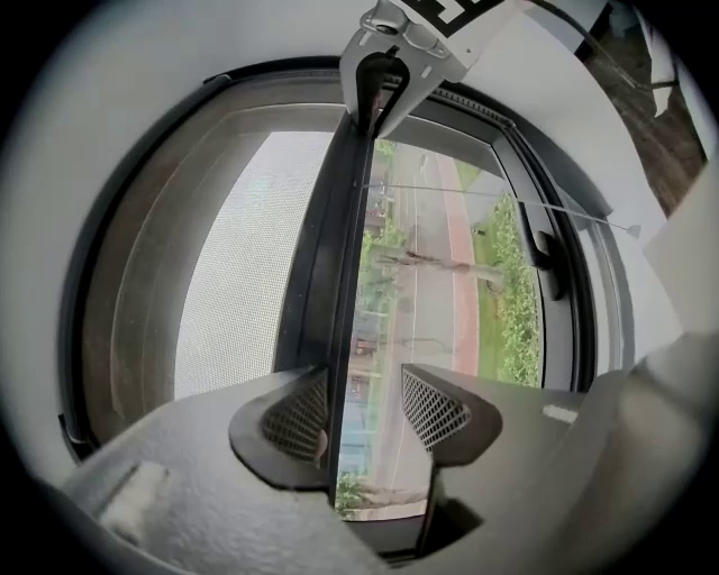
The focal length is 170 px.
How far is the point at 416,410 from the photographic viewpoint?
8.8cm

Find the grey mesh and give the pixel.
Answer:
(240, 258)

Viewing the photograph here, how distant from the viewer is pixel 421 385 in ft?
0.273

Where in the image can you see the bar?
(331, 281)

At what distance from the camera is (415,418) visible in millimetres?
88
